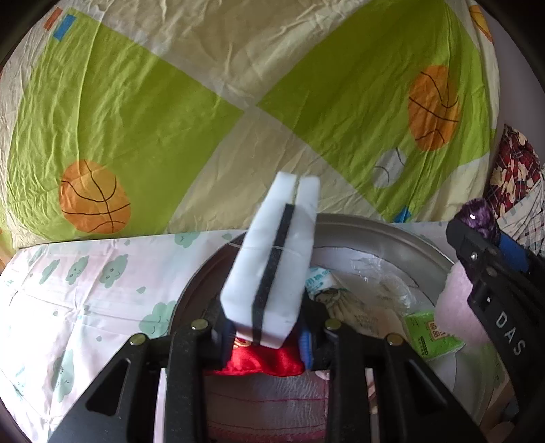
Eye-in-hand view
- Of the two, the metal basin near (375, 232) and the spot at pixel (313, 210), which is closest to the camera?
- The spot at pixel (313, 210).
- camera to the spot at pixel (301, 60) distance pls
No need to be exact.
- ~17 centimetres.
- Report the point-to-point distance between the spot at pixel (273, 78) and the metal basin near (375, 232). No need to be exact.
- ~21 centimetres.
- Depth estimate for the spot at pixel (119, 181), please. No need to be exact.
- ~22 centimetres.
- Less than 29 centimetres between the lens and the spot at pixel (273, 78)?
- Yes.
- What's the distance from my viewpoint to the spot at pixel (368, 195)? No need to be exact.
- ~30 centimetres.
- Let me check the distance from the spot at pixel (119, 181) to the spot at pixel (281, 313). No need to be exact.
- ~27 centimetres.
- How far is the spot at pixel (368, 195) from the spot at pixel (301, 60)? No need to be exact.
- ~22 centimetres.
